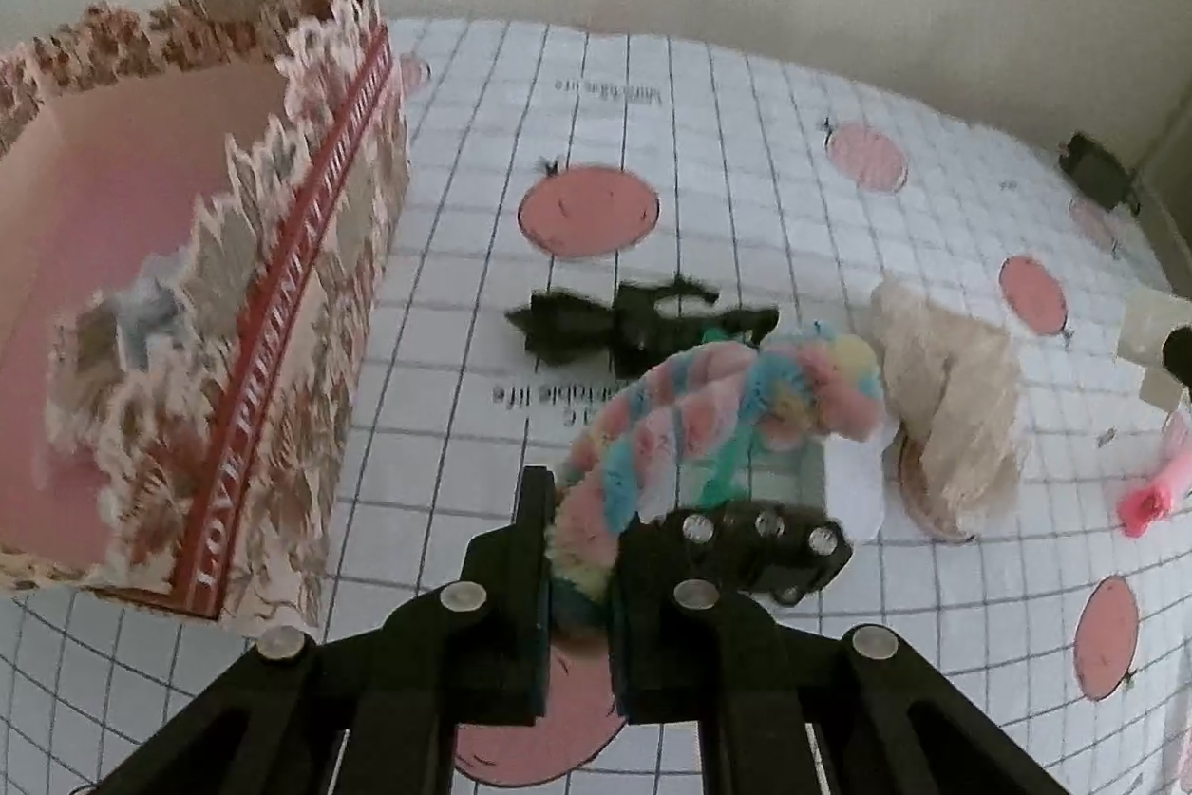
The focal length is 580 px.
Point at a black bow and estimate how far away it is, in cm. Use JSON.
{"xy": [637, 323], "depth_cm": 21.9}
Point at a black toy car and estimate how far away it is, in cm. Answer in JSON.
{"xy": [780, 541], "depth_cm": 17.0}
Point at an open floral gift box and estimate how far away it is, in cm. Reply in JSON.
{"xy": [210, 347], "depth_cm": 11.3}
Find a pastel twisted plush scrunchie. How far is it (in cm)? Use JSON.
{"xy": [704, 413], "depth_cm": 8.5}
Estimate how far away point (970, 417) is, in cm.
17.5
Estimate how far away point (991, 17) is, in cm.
36.0
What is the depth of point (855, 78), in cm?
44.6
